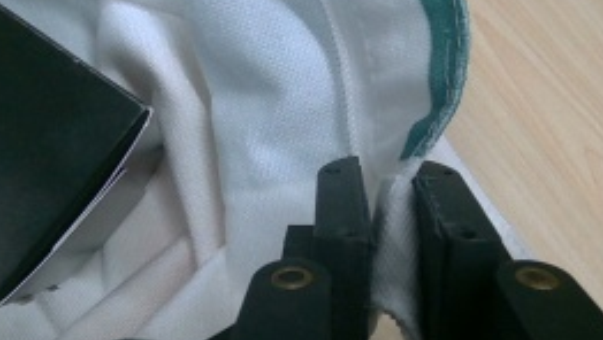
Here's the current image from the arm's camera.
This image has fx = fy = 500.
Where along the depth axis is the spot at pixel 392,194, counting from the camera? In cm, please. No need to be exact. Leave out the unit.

9

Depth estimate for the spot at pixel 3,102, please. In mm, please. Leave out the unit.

100

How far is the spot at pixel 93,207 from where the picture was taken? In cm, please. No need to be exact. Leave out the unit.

10

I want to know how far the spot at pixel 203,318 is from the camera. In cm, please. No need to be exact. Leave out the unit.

13

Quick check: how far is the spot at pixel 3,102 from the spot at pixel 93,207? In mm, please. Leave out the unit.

26

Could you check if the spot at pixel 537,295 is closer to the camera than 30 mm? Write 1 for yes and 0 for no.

0

